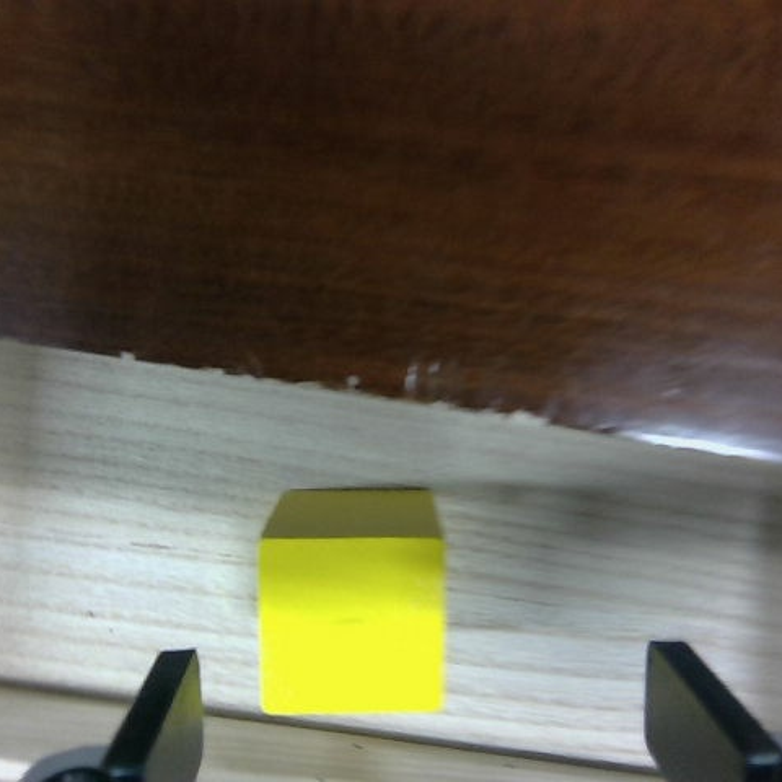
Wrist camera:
- Can you see if the block is left of the fingertips?
= Yes
- tcp to the block along the approach axis, how far
Report lengths in cm.
= 4.1
